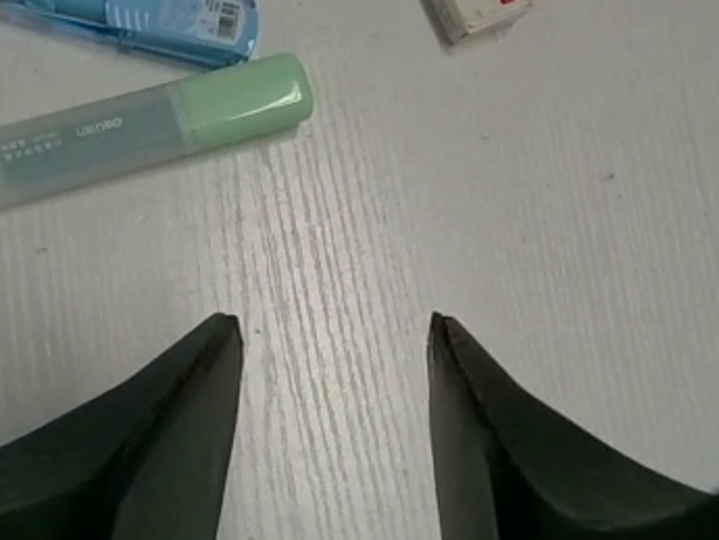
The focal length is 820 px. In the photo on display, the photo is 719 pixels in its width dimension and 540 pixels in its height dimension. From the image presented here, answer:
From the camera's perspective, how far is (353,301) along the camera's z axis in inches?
10.96

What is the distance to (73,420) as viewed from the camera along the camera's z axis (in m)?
0.097

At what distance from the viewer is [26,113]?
25.8 centimetres

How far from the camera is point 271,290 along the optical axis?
10.67 inches

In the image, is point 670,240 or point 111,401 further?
point 670,240

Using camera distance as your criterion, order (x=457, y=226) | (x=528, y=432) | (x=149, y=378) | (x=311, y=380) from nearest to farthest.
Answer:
(x=528, y=432), (x=149, y=378), (x=311, y=380), (x=457, y=226)

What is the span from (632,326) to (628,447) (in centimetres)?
4.4

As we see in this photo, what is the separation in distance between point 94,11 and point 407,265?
13.3cm

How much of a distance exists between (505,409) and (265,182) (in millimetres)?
188

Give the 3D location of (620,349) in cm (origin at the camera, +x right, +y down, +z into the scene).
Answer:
(9.7, 2.9, 30.3)

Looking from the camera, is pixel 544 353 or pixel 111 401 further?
pixel 544 353

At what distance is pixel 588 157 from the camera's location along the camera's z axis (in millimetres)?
312

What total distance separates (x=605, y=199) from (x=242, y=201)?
0.139 metres

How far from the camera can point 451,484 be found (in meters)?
0.119

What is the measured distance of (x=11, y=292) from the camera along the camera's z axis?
24.9 cm

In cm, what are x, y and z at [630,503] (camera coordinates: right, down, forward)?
(2.3, 2.0, 7.0)

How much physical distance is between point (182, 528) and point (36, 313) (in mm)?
162

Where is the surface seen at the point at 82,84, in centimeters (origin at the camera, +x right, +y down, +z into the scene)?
(-9.0, -6.1, 26.5)

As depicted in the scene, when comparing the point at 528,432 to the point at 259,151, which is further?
the point at 259,151

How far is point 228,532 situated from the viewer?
25.6 cm

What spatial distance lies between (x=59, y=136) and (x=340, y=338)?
11.1cm

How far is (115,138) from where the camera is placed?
10.23 inches

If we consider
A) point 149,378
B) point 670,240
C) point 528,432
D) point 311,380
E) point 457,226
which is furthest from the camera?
point 670,240
